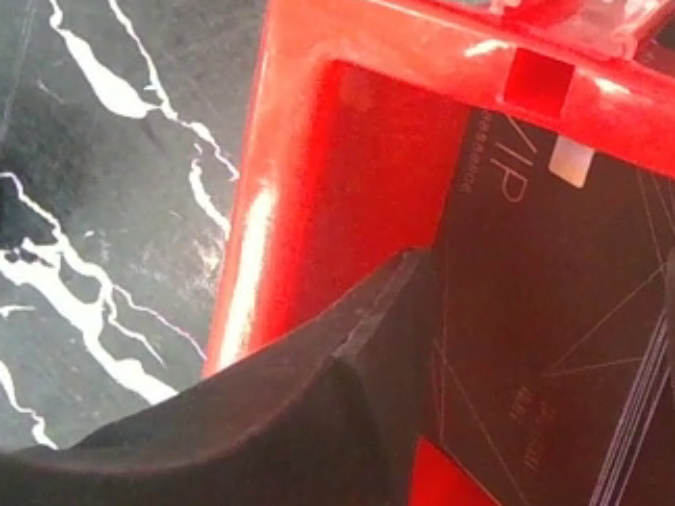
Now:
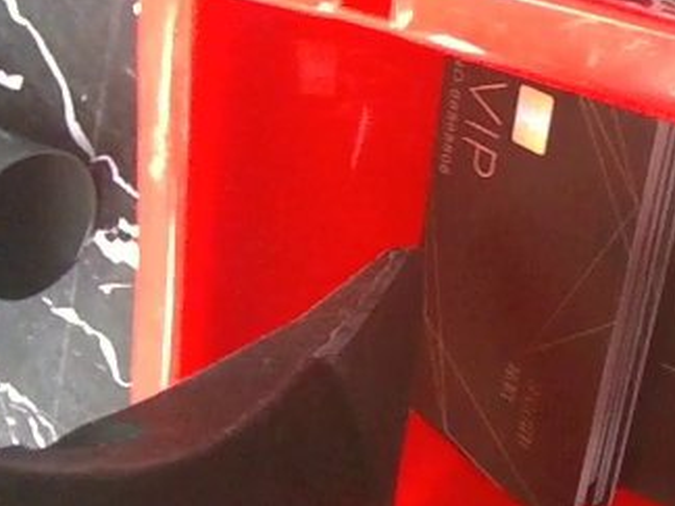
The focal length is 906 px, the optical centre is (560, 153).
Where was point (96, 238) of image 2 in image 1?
out of view
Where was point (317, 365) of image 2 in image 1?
on the gripper
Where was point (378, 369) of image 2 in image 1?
on the gripper
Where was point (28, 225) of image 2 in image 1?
out of view
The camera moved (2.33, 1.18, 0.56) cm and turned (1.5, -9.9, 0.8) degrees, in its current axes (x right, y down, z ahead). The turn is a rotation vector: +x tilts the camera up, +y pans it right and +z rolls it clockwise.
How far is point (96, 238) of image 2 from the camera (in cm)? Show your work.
In image 1: out of view, so can't triangulate
Estimated depth ≈ 24.4 cm
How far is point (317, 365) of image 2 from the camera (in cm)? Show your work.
In image 1: it moves with the camera, so can't triangulate
Estimated depth ≈ 9.3 cm
